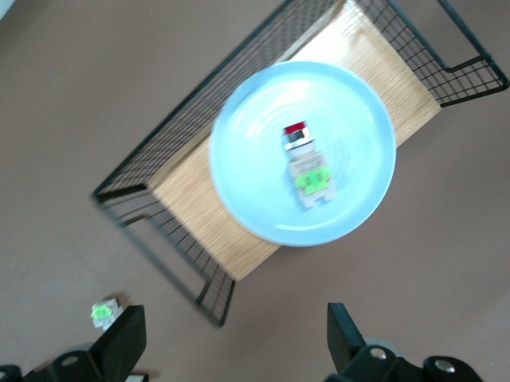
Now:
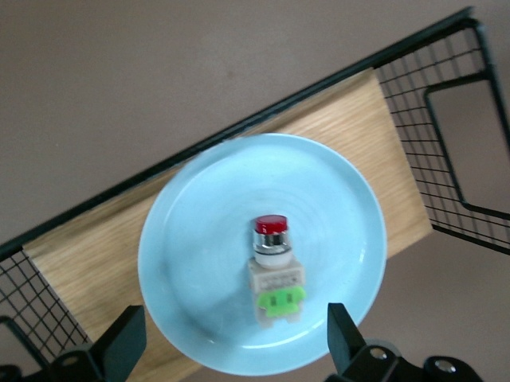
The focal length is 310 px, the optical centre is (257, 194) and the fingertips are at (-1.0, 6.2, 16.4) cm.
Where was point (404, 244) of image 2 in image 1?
[417, 126]
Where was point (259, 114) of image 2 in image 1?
[269, 53]
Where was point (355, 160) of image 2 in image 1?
[353, 68]
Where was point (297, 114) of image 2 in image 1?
[298, 47]
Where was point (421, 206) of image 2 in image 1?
[424, 90]
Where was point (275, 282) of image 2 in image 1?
[305, 166]
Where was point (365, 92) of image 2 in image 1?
[346, 12]
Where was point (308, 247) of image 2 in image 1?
[332, 145]
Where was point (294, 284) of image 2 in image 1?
[320, 165]
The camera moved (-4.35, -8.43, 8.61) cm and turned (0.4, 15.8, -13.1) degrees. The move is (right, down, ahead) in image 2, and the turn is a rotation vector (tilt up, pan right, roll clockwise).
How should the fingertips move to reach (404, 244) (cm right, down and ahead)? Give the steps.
Same point in image 1: (417, 126)
Lens distortion: small
Corrected for the turn = (417, 126) rotated by (-0.4, -15.8, 13.1) degrees = (330, 160)
Shift in y = 160 - 244 = -84 px
Pixels from centre = 160 - 194 = -34 px
Depth = (focal length · move down - pixels from centre · move ahead) / shift = (310 · (-8.43) - (-34) · 8.61) / (-84) = (-2613.3 - (-292.74)) / (-84) = -2320.56 / (-84) = 27.6 cm
Right of the camera = (x - centre x) · depth / focal length = (404 - 257) · 27.6 / 310 = 13.1 cm
Down from the camera = (y - centre y) · depth / focal length = (244 - 194) · 27.6 / 310 = 4.5 cm
From the fingertips = (right, down, depth) - fingertips = (13.1, 4.5, 27.6) - (-1.0, 6.2, 16.4) = (14.1, -1.7, 11.2) cm
Would closing now pinch that exact spot? no
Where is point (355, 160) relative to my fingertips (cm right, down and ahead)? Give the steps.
Same point in image 1: (353, 68)
Lens distortion: small
Corrected for the turn = (353, 68) rotated by (-0.4, -15.8, 13.1) degrees = (289, 92)
Shift in y = 92 - 160 = -68 px
Pixels from centre = 92 - 194 = -102 px
Depth = (focal length · move down - pixels from centre · move ahead) / shift = (310 · (-8.43) - (-102) · 8.61) / (-68) = (-2613.3 - (-878.22)) / (-68) = -1735.08 / (-68) = 25.5 cm
Right of the camera = (x - centre x) · depth / focal length = (355 - 257) · 25.5 / 310 = 8.1 cm
Down from the camera = (y - centre y) · depth / focal length = (160 - 194) · 25.5 / 310 = -2.8 cm
From the fingertips = (right, down, depth) - fingertips = (8.1, -2.8, 25.5) - (-1.0, 6.2, 16.4) = (9.1, -9.0, 9.1) cm
Would closing now pinch that exact spot? no
